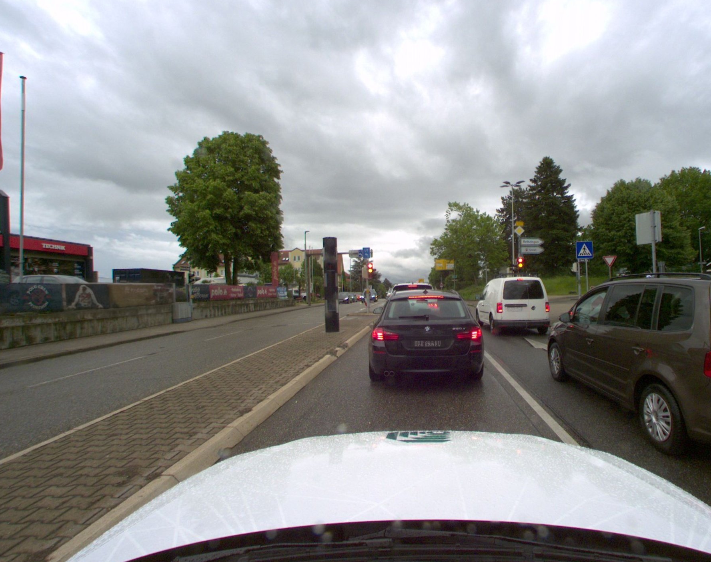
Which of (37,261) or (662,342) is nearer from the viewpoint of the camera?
(662,342)

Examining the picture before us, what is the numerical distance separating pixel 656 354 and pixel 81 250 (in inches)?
1736

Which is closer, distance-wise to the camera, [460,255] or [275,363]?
[275,363]

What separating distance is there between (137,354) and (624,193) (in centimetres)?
5613

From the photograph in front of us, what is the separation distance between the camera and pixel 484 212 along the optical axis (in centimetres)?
5283

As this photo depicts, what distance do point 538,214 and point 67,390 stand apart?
2484 inches

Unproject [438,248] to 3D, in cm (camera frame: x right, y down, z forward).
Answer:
(1269, -474, 5631)

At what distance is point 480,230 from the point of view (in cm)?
4959

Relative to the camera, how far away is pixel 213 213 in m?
37.4

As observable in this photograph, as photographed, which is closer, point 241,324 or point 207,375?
point 207,375

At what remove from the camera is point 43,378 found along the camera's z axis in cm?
871

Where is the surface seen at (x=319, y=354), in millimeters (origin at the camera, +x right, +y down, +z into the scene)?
(-679, 1524, 8420)

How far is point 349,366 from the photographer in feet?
24.9

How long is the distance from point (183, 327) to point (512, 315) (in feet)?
52.3

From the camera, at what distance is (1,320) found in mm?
13651

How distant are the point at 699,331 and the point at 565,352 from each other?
2609mm

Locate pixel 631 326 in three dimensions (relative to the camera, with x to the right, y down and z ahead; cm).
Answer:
(290, 47, 367)

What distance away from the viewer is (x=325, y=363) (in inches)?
302

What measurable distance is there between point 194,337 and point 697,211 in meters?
75.1

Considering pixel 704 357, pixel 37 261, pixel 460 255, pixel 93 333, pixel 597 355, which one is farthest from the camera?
pixel 460 255

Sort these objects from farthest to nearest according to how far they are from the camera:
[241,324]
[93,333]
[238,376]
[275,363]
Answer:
[241,324] > [93,333] > [275,363] > [238,376]

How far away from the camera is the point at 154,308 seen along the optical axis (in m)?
20.7

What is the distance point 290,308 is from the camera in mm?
36732
